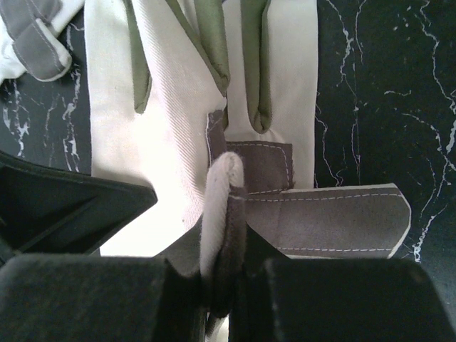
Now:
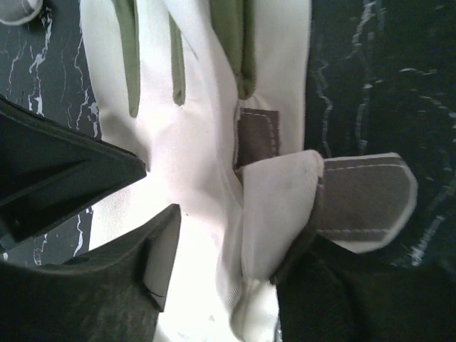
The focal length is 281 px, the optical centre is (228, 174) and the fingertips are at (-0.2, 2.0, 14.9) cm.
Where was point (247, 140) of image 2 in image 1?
[264, 169]
